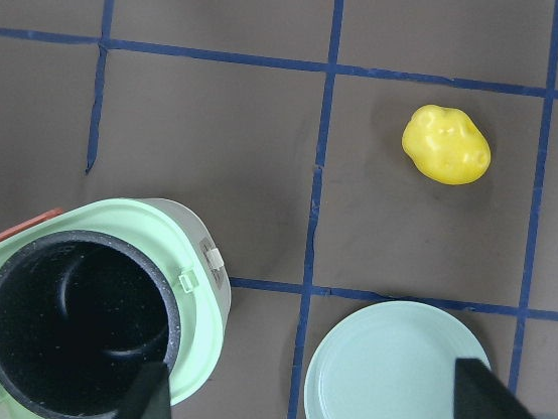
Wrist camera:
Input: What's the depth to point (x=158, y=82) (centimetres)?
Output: Roughly 50.0 cm.
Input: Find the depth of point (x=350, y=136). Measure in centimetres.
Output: Roughly 50.6 cm.
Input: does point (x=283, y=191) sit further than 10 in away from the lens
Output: Yes.
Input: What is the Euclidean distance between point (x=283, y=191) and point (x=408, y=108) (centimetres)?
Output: Roughly 16.4 cm.
